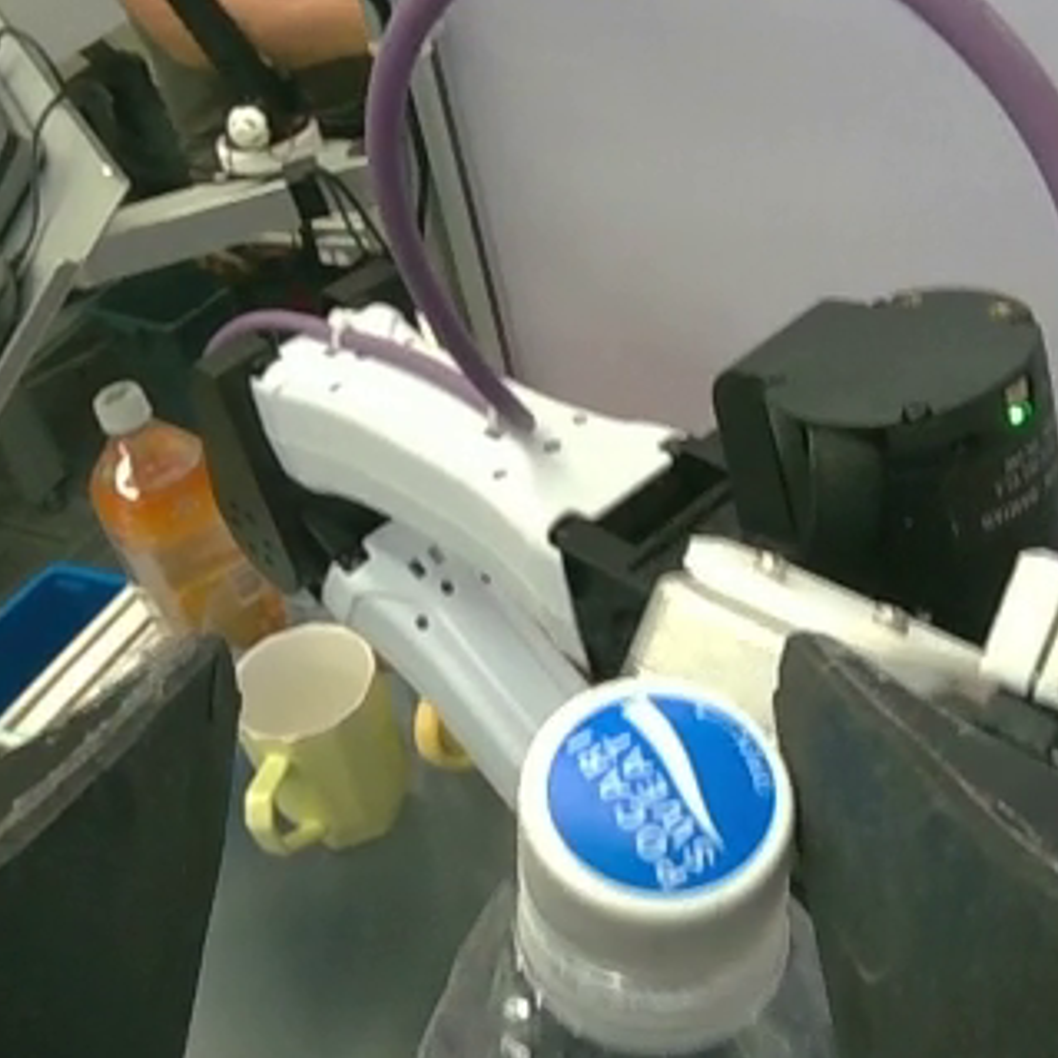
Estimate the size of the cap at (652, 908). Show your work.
Actual span ~ 3.9 cm
Edges: (649, 1053), (658, 682)
Span in the image = sqrt((658 - 649)**2 + (1053 - 682)**2) = 371 px
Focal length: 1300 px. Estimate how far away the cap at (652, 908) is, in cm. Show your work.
Depth = focal length * actual span / span in the image = 1300 * 3.9 / 371 = 13.7 cm
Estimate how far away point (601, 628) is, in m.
0.359
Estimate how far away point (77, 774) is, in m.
0.098
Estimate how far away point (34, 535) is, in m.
2.424
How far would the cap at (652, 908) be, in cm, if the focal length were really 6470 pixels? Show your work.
Depth = focal length * actual span / span in the image = 6470 * 3.9 / 371 = 68.0 cm
